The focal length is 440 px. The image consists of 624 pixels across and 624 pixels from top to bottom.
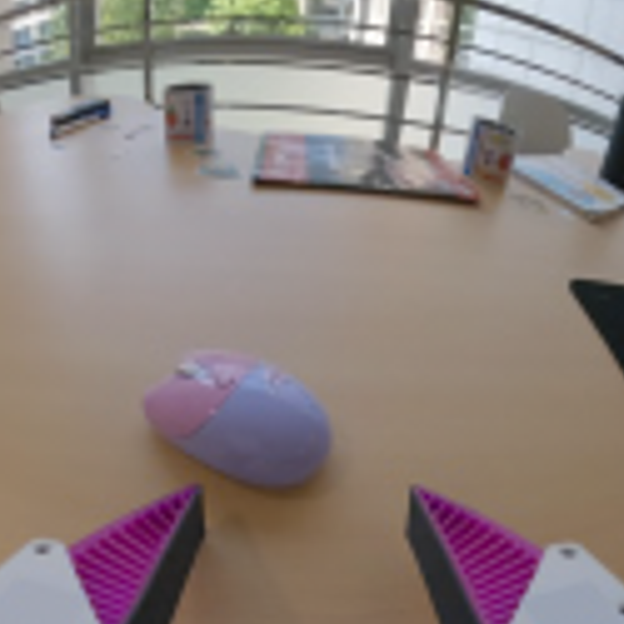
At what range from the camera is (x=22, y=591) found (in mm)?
68

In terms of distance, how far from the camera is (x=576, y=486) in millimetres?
211

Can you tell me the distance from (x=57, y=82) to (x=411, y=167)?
2052mm

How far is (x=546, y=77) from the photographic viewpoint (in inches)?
64.08

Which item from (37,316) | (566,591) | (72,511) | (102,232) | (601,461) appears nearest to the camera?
(566,591)

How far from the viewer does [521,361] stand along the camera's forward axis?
0.292 meters

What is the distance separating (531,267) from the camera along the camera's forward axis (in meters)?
0.400

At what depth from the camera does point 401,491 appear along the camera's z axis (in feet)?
0.684

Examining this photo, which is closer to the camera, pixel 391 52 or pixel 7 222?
pixel 7 222

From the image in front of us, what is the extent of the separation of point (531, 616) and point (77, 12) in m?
2.313

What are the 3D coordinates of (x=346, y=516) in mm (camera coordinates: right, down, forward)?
(17, 99, 195)

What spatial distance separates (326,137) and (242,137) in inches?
5.03

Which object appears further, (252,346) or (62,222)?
(62,222)

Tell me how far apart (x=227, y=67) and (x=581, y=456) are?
193.0 centimetres

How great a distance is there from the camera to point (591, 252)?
45.4 cm

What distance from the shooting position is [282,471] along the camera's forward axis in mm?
194

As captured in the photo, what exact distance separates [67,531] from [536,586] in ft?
0.656

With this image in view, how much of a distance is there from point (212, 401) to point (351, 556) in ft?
0.324

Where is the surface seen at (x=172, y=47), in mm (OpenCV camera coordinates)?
(-614, -1191, 1616)

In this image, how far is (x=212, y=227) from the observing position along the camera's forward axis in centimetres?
39.6

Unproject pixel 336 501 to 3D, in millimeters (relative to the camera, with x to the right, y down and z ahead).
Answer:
(13, 93, 202)

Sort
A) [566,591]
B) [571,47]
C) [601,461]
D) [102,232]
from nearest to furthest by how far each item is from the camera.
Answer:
1. [566,591]
2. [601,461]
3. [102,232]
4. [571,47]

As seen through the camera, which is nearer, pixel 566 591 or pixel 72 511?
pixel 566 591
